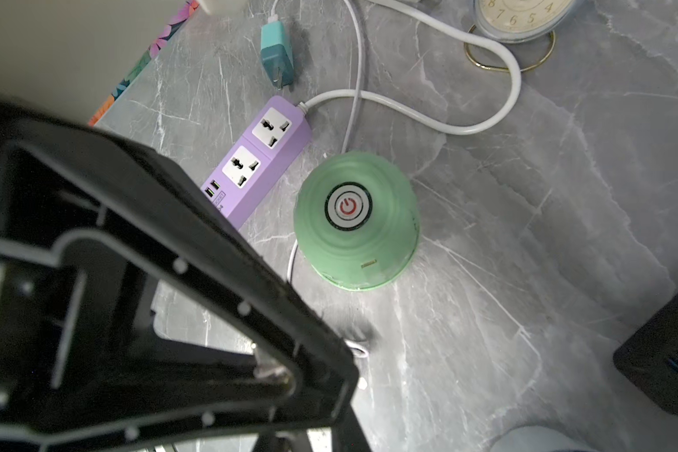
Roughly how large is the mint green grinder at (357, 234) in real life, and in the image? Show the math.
Real size ≈ 8.2 cm
Endpoints: (347, 153), (365, 290)
Size in the image = √((365 − 347)² + (290 − 153)²) = 138 px
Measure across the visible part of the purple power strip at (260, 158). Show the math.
Real size ≈ 5.9 cm
Endpoints: (237, 140), (282, 176)
Size in the image = √((282 − 237)² + (176 − 140)²) = 58 px
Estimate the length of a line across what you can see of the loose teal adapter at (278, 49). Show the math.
Real size ≈ 3.5 cm
Endpoints: (260, 52), (292, 48)
Size in the image = √((292 − 260)² + (52 − 48)²) = 32 px
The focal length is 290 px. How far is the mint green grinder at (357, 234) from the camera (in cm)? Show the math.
Distance = focal length × real size ÷ size in the image = 290 × 8.2 ÷ 138 = 17.2 cm
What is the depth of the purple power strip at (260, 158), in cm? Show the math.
Distance = focal length × real size ÷ size in the image = 290 × 5.9 ÷ 58 = 29.5 cm
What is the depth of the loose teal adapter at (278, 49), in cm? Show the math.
Distance = focal length × real size ÷ size in the image = 290 × 3.5 ÷ 32 = 31.7 cm
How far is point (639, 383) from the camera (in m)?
0.201
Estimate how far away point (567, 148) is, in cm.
25.1
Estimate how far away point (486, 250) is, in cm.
25.3
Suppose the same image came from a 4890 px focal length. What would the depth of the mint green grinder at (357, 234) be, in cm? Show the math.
Distance = focal length × real size ÷ size in the image = 4890 × 8.2 ÷ 138 = 290.6 cm
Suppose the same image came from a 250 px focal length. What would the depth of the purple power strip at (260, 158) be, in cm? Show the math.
Distance = focal length × real size ÷ size in the image = 250 × 5.9 ÷ 58 = 25.4 cm
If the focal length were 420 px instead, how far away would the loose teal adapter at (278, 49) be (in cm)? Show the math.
Distance = focal length × real size ÷ size in the image = 420 × 3.5 ÷ 32 = 45.9 cm
